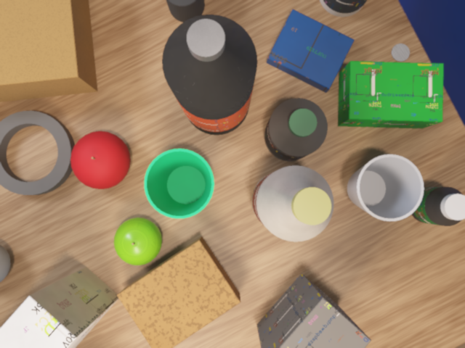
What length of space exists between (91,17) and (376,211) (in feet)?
1.484

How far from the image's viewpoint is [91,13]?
2.468 ft

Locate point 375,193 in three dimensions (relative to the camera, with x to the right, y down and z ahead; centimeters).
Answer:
(19.0, 2.6, 74.0)

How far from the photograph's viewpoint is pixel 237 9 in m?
0.753

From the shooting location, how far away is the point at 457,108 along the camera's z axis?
4.584 feet

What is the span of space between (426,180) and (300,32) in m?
0.258

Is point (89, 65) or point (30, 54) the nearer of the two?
point (30, 54)

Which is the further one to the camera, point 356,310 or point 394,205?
point 356,310

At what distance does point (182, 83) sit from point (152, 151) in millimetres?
263

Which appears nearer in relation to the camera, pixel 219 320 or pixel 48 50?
pixel 48 50

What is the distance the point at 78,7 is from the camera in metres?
0.688

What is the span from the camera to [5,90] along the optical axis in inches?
26.96

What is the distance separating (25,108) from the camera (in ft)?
2.453

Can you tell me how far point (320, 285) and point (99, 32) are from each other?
0.448 meters

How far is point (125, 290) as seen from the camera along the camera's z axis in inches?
26.74

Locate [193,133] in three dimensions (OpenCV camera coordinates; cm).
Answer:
(-5.2, -5.5, 74.7)

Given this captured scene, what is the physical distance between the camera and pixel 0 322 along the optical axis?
0.738 meters
